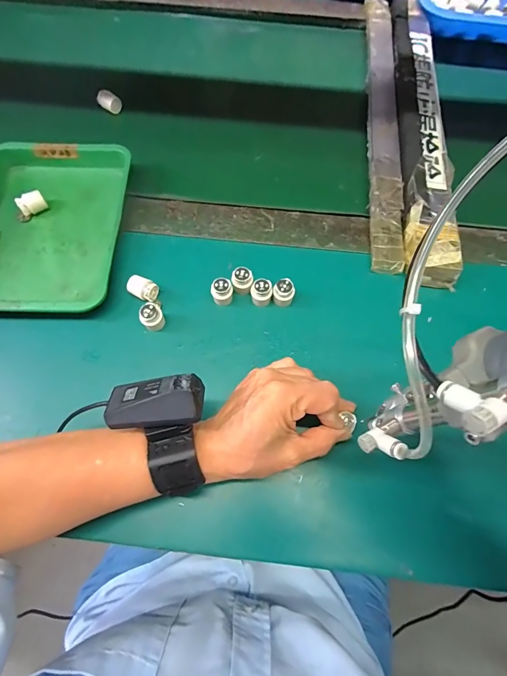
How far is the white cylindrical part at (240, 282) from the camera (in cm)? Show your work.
Edge pixels: (242, 266), (242, 294)
Physical span ≈ 2.9 cm
Span in the image = 294 - 266 = 28 px
Focal length ≈ 350 px
Depth = focal length × physical span / span in the image = 350 × 2.9 / 28 = 36.2 cm
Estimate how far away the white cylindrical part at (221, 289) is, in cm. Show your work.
Edge pixels: (222, 277), (222, 305)
Physical span ≈ 2.9 cm
Span in the image = 305 - 277 = 28 px
Depth = focal length × physical span / span in the image = 350 × 2.9 / 28 = 36.2 cm
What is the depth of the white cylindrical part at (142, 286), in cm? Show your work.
Edge pixels: (127, 281), (158, 295)
Physical span ≈ 3.5 cm
Span in the image = √((158 - 127)² + (295 - 281)²) = 34 px
Depth = focal length × physical span / span in the image = 350 × 3.5 / 34 = 36.0 cm
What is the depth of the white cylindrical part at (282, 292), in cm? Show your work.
Edge pixels: (284, 278), (284, 306)
Physical span ≈ 2.9 cm
Span in the image = 306 - 278 = 28 px
Depth = focal length × physical span / span in the image = 350 × 2.9 / 28 = 36.2 cm
